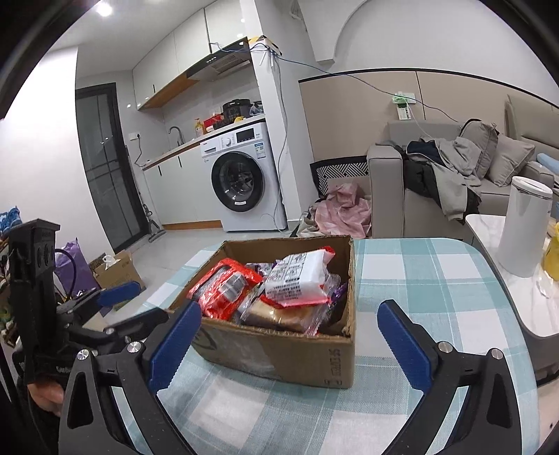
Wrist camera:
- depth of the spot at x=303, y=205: 63.4 inches
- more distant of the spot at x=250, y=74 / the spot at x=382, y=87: the spot at x=250, y=74
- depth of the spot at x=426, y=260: 13.2 inches
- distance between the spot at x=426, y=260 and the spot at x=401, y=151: 44.2 inches
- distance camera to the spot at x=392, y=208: 42.2 inches
